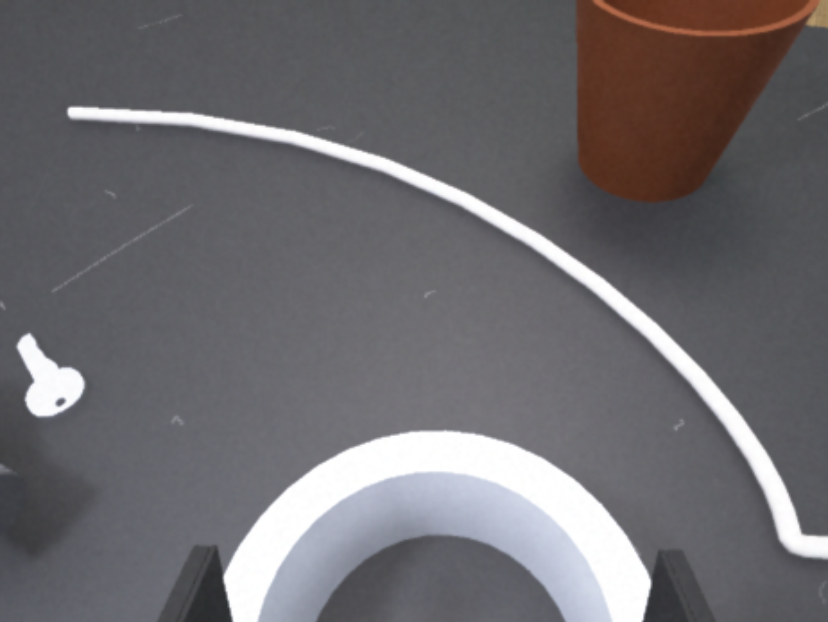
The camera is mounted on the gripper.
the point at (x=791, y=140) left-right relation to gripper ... right
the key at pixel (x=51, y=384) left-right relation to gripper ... left
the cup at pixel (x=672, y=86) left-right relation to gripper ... right
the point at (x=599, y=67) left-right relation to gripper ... right
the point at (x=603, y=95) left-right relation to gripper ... right
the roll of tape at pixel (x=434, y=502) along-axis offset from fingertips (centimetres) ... 5.1
